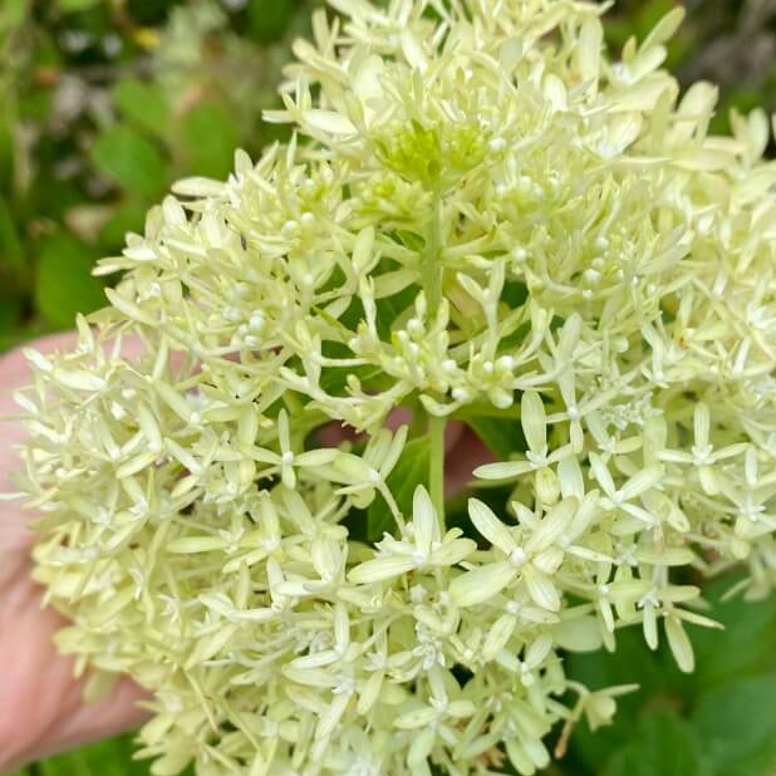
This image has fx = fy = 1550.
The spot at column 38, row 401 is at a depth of 320mm.
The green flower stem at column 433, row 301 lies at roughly 298mm from the camera.
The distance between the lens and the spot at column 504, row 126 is 292mm.
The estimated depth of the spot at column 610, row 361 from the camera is 302mm.
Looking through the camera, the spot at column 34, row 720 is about 404mm away.
